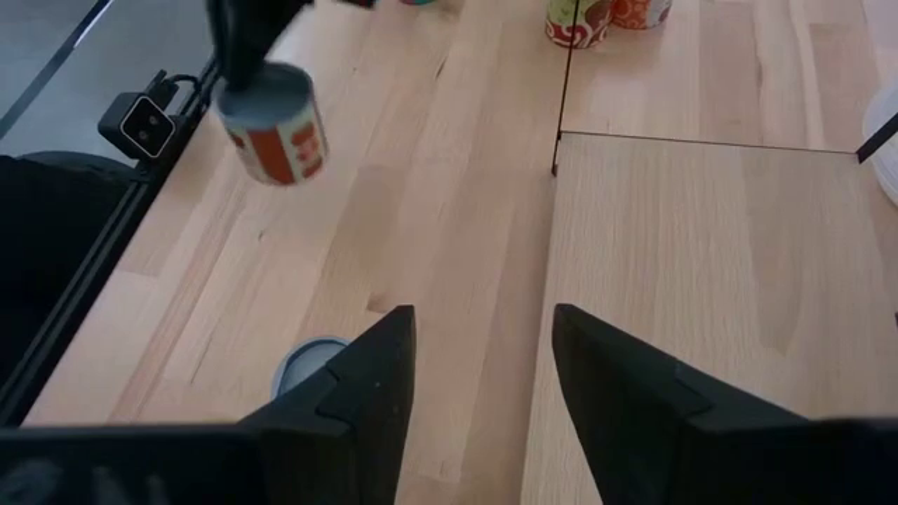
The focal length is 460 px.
Find the true width of the can at (270, 114). (Unit: cm) 5.6
